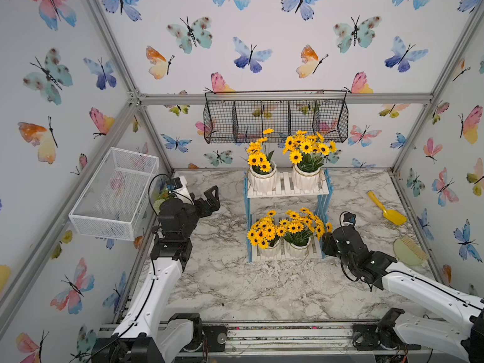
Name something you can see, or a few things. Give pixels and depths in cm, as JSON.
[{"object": "blue white two-tier shelf", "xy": [285, 221], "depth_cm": 82.6}, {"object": "yellow plastic scoop", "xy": [391, 214], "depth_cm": 105.8}]
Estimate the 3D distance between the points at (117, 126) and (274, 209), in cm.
67.9
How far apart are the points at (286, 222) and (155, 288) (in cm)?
45.7
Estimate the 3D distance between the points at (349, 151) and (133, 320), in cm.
108.6
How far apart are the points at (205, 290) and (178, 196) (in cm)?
39.4
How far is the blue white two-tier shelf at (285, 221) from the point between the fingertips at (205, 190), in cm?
29.3
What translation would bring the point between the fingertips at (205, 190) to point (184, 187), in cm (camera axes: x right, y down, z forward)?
-3.0, -0.8, -10.6
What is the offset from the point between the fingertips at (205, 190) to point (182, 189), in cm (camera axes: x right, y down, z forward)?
-3.7, -0.1, -10.6
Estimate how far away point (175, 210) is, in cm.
57.4
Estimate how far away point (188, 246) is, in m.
0.597
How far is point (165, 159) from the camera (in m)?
1.194
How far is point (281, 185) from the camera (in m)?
0.802
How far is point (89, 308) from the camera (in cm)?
70.9
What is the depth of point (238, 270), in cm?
89.8
